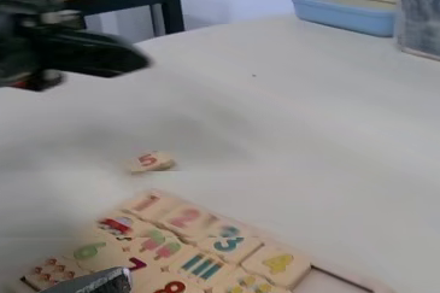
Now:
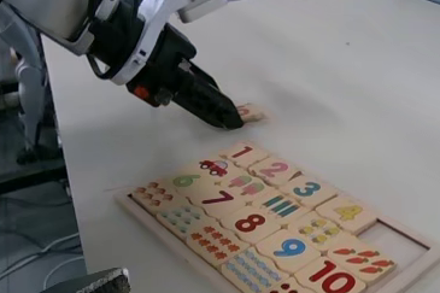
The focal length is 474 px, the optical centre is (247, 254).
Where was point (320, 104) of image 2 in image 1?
[231, 142]
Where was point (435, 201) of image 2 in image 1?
[370, 235]
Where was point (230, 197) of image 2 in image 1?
[143, 264]
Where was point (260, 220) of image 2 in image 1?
[180, 287]
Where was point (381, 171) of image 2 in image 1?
[307, 209]
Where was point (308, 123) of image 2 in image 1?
[221, 165]
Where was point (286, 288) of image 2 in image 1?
out of view
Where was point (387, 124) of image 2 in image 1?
[305, 156]
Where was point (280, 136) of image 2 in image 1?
[192, 183]
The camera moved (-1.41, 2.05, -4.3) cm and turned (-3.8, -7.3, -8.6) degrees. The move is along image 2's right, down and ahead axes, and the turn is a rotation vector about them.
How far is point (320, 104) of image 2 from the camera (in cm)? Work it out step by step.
Match in image 1: (231, 142)
Lens distortion: small
Without the rotation = (231, 142) rotated by (3.8, 7.3, 8.6) degrees = (311, 111)
Shift in x = 311 − 320 = -9 px, too small to triangulate
Depth by eye ≈ 46.6 cm
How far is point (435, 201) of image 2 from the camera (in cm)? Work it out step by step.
Match in image 1: (370, 235)
Lens distortion: small
Without the rotation = (370, 235) rotated by (3.8, 7.3, 8.6) degrees = (441, 226)
Shift in y = 226 − 201 = 25 px
Pixels from centre = 226 − 254 = -28 px
Depth = (focal length × move down − pixels from centre × move ahead) / shift = (474 × 2.05 − (-28) × (-4.3)) / 25 = (971.7 − 120.4) / 25 = 851.3 / 25 = 34.1 cm
